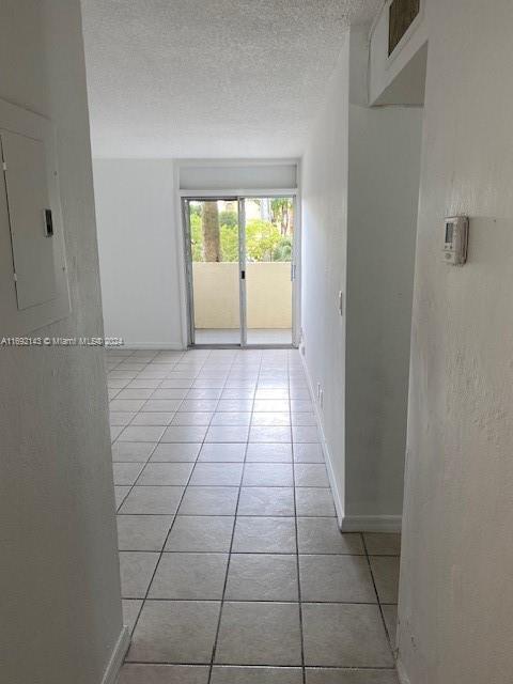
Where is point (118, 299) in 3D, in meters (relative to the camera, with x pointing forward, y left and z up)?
(6.88, 1.78, 0.54)

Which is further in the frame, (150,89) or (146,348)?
(146,348)

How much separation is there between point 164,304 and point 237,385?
2.04m

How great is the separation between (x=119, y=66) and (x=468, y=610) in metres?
2.77

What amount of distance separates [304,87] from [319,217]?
3.43 ft

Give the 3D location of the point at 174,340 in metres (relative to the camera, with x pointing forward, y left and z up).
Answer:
(6.99, 1.07, 0.02)

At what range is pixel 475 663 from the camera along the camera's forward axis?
113cm

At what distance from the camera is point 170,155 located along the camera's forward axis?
614cm

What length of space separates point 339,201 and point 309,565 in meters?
1.78

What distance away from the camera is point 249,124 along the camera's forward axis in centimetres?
427

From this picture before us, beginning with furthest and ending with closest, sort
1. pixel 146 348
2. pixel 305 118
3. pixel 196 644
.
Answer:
pixel 146 348 → pixel 305 118 → pixel 196 644

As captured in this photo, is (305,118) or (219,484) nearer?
(219,484)

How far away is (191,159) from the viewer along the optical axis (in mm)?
6434

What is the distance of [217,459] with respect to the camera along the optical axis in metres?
3.61

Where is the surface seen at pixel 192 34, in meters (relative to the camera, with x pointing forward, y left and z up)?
(2.30, 0.27, 1.32)

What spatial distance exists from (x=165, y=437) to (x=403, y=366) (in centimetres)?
210

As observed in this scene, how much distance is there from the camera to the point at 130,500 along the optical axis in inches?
121

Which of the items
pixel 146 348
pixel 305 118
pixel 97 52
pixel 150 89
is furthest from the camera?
pixel 146 348

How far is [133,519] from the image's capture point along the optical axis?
2873 mm

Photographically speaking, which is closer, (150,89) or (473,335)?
(473,335)

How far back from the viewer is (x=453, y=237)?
1211 millimetres

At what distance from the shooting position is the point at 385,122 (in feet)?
7.61

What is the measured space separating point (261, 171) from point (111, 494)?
5324 millimetres
